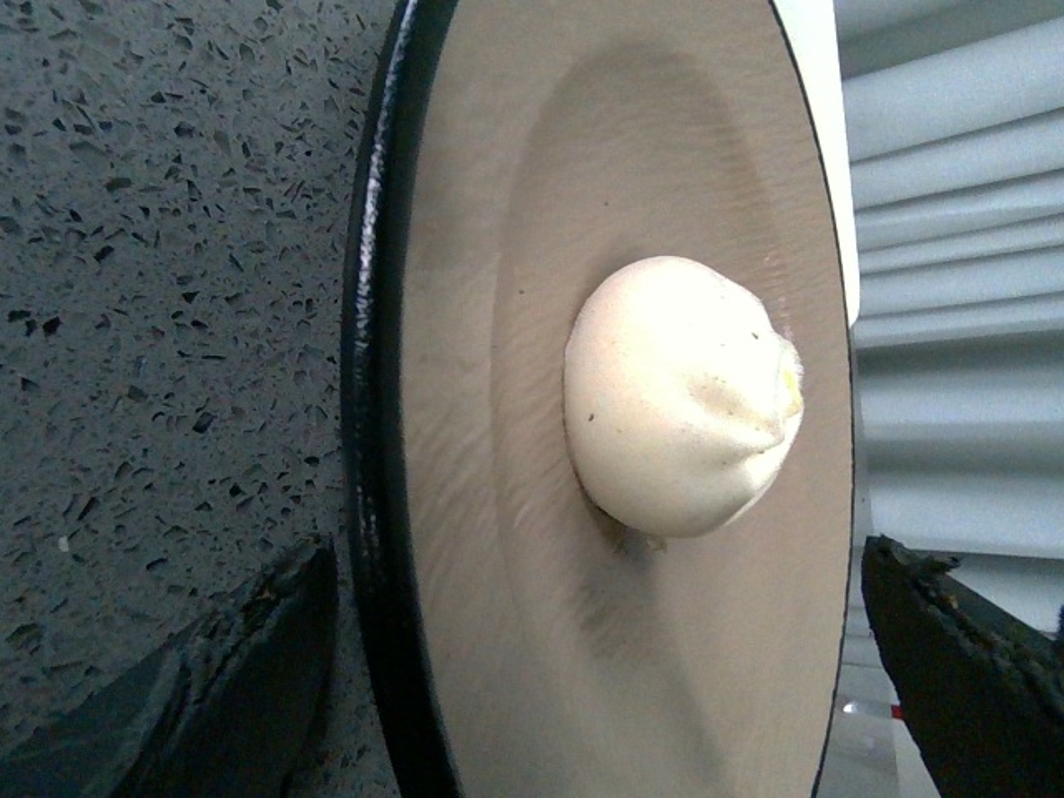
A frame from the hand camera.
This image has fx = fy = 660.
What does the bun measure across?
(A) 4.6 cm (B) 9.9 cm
A
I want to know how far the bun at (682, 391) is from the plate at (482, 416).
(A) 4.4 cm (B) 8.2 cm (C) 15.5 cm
A
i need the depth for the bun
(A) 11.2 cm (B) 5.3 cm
A
